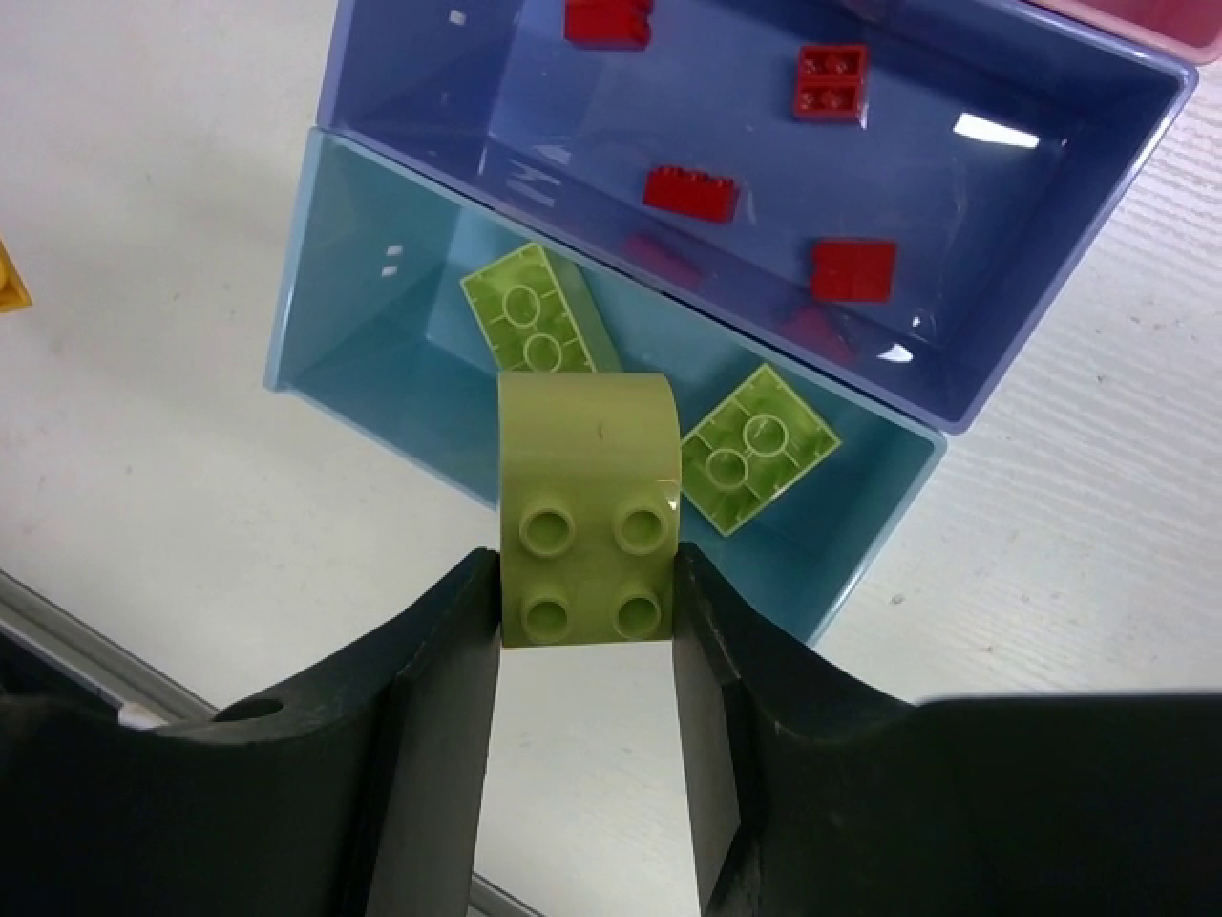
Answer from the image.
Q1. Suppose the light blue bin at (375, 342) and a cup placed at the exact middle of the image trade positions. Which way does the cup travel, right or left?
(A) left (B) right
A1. A

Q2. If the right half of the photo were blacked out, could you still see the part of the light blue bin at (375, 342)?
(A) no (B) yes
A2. B

